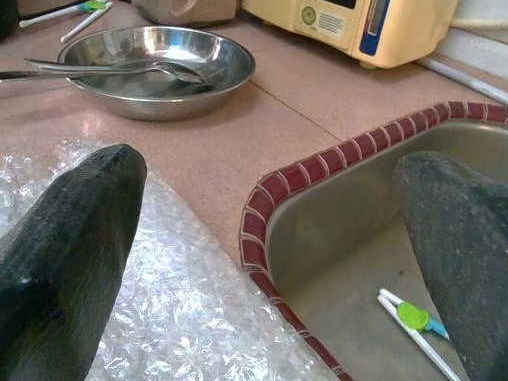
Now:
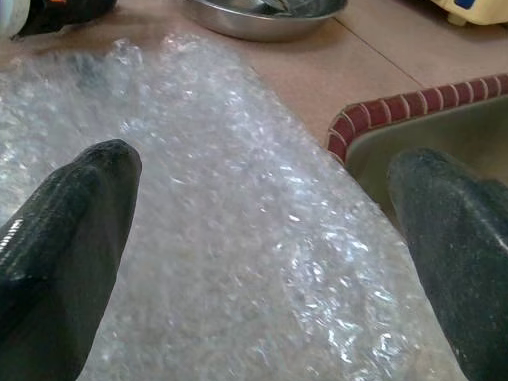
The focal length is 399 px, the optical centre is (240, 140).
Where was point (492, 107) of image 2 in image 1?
[412, 145]
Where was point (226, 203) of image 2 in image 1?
[112, 338]
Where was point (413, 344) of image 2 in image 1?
out of view
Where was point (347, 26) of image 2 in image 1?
[263, 87]
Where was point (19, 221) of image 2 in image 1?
on the gripper
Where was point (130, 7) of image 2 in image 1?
[36, 104]
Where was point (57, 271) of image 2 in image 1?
on the gripper
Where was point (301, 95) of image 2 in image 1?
[216, 173]
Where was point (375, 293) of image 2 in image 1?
out of view
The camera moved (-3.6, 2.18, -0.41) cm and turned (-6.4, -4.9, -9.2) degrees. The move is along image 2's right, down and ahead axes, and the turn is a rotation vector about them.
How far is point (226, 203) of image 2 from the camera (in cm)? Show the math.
In image 1: (112, 338)
Lens distortion: small
Without the rotation = (112, 338) rotated by (6.4, 4.9, 9.2) degrees = (129, 263)
Disparity in x = 129 - 226 = -97 px
Pixels from centre = 129 - 240 = -111 px
Depth = (focal length · move right - pixels from centre · move ahead) / disparity = (399 · (-3.6) - (-111) · (-0.41)) / (-97) = (-1436.4 - 45.51) / (-97) = -1481.91 / (-97) = 15.3 cm
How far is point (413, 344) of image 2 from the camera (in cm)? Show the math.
In image 1: out of view, so can't triangulate
Depth ≈ 11.4 cm
